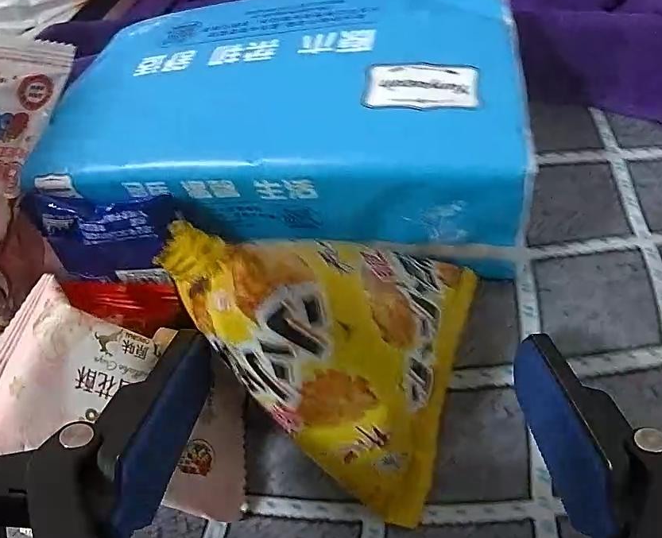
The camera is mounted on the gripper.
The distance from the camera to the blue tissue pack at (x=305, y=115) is 11 cm.
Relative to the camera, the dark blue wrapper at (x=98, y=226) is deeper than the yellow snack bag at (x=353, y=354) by 4 cm.
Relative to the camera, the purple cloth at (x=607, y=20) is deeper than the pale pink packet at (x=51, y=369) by 4 cm.
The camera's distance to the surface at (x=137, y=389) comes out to 9 cm.
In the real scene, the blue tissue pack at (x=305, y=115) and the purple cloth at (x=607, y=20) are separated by 12 cm, point to point.
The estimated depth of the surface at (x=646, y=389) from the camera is 11 cm.
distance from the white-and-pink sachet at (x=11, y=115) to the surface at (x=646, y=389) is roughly 22 cm
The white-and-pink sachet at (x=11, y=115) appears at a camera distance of 14 cm.
